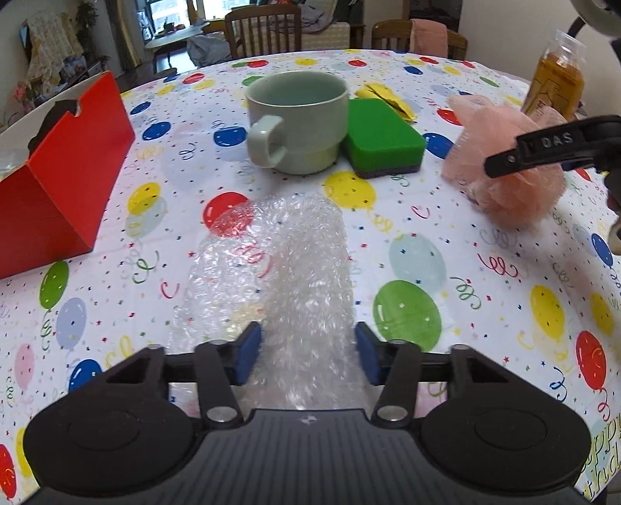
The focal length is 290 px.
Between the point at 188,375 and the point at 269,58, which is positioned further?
the point at 269,58

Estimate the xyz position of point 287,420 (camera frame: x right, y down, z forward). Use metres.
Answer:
(-0.005, 0.037, 0.059)

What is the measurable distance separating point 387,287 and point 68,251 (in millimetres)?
275

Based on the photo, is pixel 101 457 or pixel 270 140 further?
pixel 270 140

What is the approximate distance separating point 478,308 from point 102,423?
0.206 m

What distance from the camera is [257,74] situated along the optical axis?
1.385 feet

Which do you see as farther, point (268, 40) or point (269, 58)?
point (268, 40)

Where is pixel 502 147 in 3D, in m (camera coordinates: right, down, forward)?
(0.154, -0.088, 0.179)

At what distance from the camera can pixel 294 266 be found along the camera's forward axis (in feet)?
0.556

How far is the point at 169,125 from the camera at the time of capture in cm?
33.2

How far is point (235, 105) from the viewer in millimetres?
347

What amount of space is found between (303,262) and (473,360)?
0.359 feet

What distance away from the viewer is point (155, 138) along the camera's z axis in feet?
1.031

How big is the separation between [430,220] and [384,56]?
47.5 cm

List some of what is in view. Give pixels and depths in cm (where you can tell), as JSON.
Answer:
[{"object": "bubble wrap", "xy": [280, 280], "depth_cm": 17.2}, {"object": "desk", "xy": [426, 248], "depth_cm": 20.1}, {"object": "pink mesh puff", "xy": [511, 199]}, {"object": "red box", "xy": [65, 183], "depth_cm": 17.5}, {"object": "green sponge", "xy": [382, 136], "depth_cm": 23.7}, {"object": "cup", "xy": [297, 121], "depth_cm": 19.5}]

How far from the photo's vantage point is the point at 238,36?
1.320 m

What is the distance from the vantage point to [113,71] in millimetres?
2915

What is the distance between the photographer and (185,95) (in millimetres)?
393
